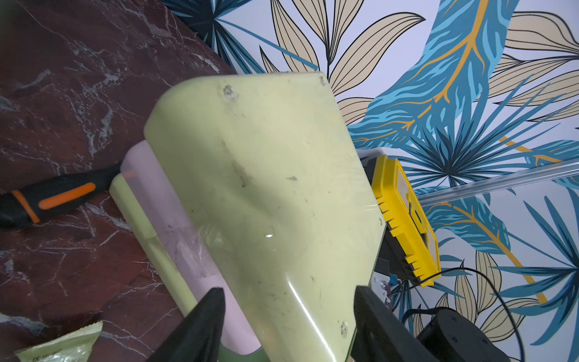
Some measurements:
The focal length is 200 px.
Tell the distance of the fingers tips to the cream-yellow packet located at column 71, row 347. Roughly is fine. Approximately 10 in.
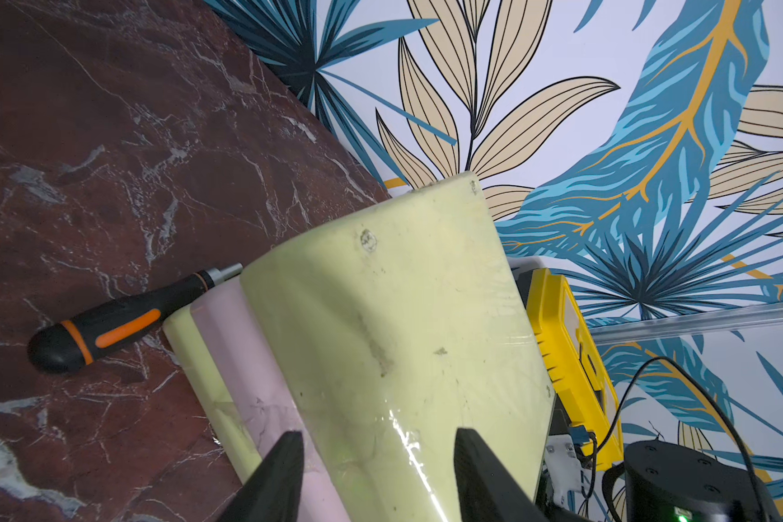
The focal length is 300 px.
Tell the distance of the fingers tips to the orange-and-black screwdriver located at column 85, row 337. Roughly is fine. Approximately 9 in.
